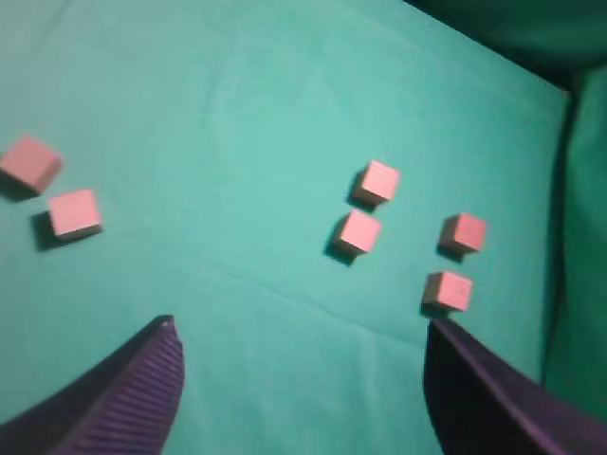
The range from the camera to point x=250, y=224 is 42.0 cm.
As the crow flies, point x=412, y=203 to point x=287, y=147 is 13.7 cm.
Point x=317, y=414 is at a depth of 39.9 cm.
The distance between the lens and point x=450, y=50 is 53.7 cm.
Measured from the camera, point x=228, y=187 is 42.2 cm away.
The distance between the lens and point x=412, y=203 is 47.0 cm.
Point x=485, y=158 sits 50.9 cm from the camera.
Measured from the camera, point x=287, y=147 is 44.8 cm away.
